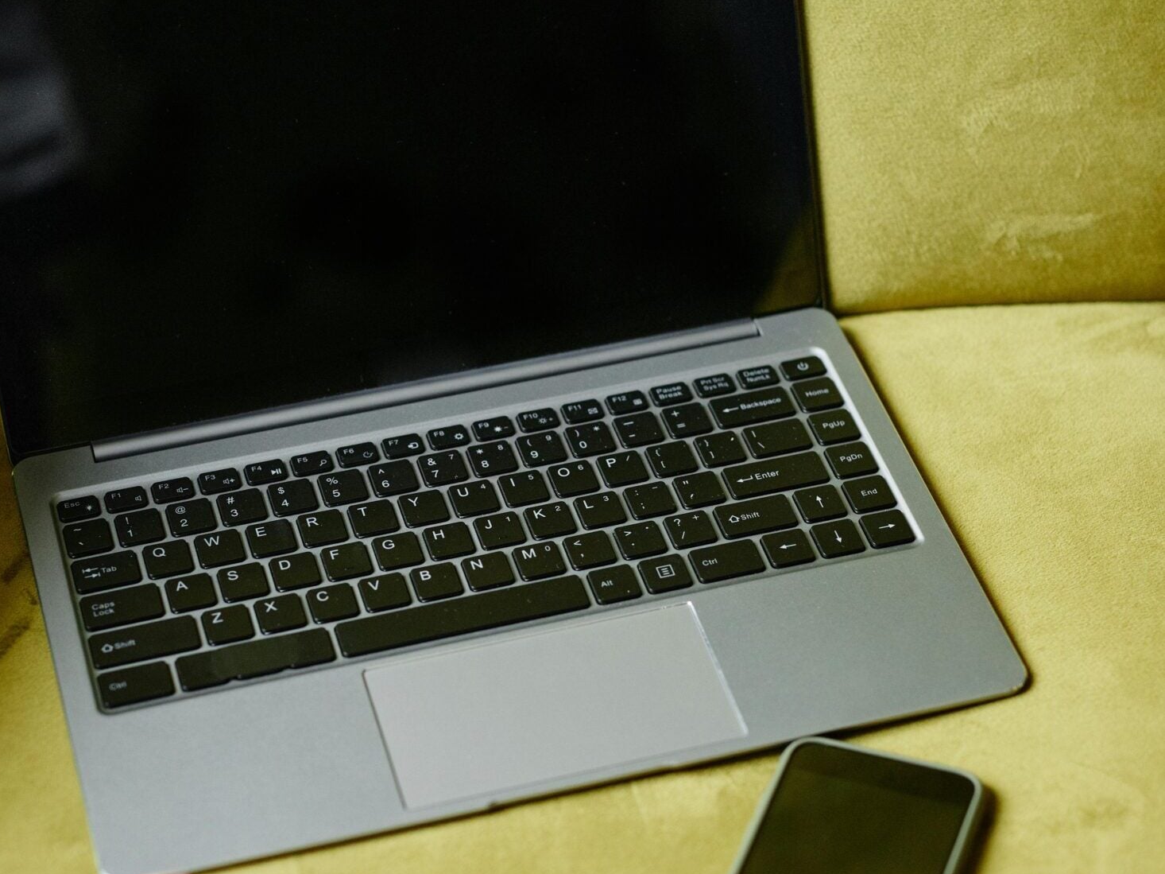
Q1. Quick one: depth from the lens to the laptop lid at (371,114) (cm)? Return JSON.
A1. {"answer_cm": 80}

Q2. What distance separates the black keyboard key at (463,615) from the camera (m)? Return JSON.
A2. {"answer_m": 0.75}

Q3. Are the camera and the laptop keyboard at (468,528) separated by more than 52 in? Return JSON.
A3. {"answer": false}

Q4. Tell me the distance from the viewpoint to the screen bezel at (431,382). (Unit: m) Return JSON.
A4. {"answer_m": 0.83}

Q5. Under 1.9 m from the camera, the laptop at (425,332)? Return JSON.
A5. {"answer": true}

